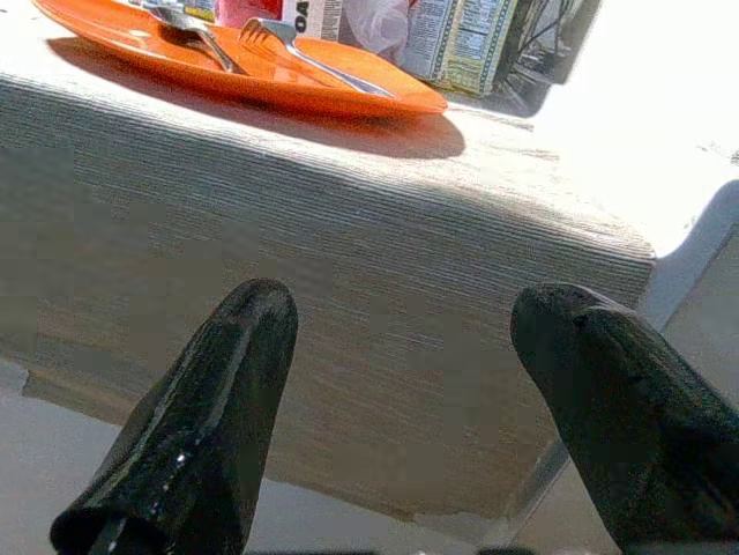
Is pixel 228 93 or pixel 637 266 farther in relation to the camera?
pixel 228 93

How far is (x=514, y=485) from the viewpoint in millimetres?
226

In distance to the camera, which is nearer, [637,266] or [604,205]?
[637,266]

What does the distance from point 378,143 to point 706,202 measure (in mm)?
121

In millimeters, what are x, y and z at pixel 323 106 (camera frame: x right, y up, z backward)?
(-20, 72, -202)

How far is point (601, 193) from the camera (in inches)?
8.28

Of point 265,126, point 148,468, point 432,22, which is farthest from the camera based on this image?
point 432,22

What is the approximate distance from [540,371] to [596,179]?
0.536 ft

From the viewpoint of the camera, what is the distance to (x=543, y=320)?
9.1 cm

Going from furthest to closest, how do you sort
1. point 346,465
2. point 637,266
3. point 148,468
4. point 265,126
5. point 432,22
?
1. point 432,22
2. point 346,465
3. point 265,126
4. point 637,266
5. point 148,468

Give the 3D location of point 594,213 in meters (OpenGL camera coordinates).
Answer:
(0.088, 0.024, -0.185)

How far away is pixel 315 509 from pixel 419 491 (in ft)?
0.24

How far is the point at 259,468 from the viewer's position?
78mm

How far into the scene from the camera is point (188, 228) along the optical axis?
7.15 inches

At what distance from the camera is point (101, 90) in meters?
0.17

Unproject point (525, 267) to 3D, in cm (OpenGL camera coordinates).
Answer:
(5.4, 0.2, -16.4)

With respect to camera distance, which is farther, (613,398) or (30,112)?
(30,112)

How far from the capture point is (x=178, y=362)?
6.9cm

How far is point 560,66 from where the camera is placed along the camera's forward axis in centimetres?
42.8

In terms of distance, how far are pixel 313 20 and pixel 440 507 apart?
0.41 m

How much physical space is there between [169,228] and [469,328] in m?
0.12

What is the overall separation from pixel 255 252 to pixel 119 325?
91mm

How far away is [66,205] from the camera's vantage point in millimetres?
188
